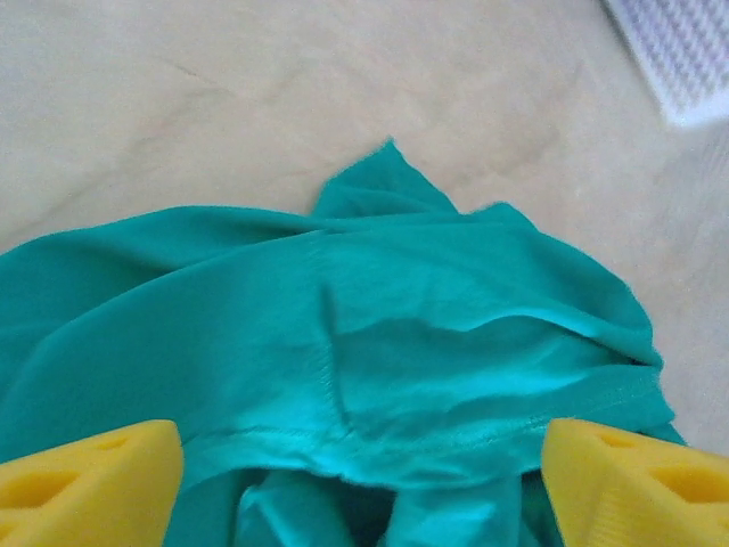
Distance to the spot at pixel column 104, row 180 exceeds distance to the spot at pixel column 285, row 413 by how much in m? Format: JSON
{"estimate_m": 0.050}
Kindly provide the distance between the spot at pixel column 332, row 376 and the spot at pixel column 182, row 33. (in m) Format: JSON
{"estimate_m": 0.206}
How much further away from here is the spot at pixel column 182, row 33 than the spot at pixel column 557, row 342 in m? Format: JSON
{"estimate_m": 0.091}
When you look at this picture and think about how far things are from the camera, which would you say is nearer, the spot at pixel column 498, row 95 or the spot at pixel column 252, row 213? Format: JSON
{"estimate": "spot at pixel column 252, row 213"}
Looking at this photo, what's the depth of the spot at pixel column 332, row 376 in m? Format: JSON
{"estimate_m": 0.146}
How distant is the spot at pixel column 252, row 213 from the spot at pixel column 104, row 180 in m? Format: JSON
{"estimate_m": 0.073}
